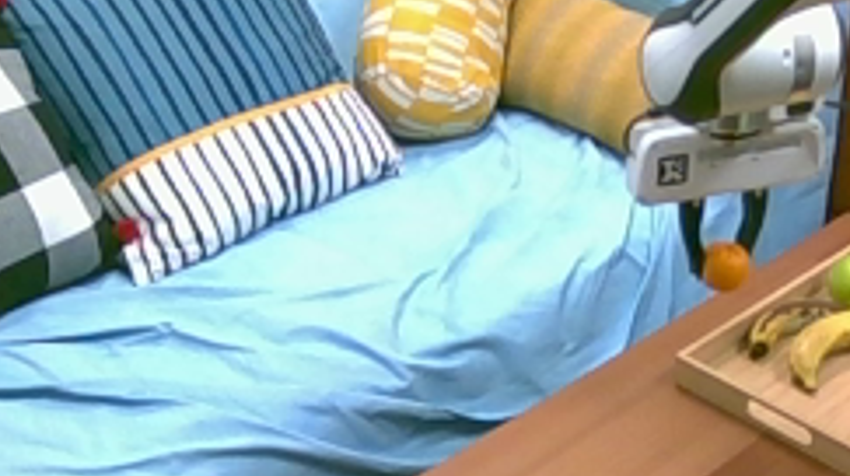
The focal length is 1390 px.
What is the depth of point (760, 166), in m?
1.352
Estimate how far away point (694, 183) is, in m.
1.338
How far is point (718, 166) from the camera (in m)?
1.336
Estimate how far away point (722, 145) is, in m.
1.328
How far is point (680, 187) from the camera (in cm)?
133.6
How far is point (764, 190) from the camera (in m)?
1.377
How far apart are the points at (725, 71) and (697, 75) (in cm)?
2.4
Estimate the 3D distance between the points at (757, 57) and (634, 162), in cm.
21.1
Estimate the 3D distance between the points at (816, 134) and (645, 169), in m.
0.175
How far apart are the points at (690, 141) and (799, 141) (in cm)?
11.6
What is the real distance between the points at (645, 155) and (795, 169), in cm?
16.2
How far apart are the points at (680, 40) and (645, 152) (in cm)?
18.8
